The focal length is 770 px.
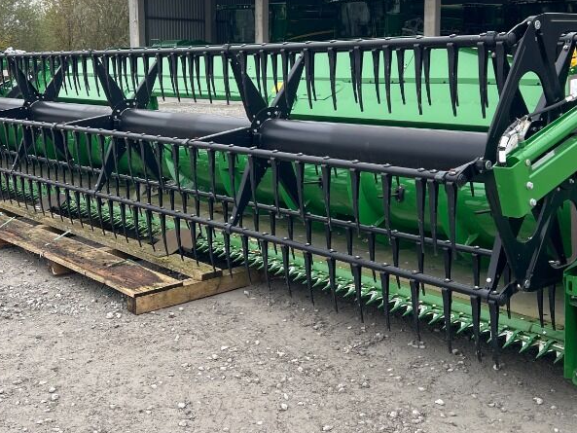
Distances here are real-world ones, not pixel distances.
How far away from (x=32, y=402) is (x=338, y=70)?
305 centimetres

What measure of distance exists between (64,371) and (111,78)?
2.43 m

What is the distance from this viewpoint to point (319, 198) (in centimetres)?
405

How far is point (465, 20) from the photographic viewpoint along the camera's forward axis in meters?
19.2

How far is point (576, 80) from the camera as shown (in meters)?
2.80

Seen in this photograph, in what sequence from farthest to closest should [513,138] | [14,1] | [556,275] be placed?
[14,1]
[556,275]
[513,138]

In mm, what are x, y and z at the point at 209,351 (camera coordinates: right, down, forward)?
(-346, 585, 3383)

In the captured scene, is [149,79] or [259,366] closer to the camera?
[259,366]

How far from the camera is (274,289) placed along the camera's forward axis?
4.14 m

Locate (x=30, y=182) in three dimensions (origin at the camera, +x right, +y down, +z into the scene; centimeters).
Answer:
(-182, -24, 532)

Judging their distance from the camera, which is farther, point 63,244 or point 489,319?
point 63,244

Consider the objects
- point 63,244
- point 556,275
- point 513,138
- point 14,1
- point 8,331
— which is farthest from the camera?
point 14,1

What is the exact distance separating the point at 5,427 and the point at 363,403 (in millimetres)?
1296

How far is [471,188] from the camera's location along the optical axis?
328 centimetres

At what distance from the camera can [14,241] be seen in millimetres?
4732

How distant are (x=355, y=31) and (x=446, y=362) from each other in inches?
665

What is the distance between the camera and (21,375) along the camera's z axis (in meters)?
3.14

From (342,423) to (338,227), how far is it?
1223 mm

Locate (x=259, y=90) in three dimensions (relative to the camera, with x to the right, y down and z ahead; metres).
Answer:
(-0.16, -0.70, 4.27)

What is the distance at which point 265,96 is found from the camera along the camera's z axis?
427 cm

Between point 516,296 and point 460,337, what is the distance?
34cm

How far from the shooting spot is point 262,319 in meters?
3.74

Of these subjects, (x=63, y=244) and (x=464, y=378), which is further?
(x=63, y=244)
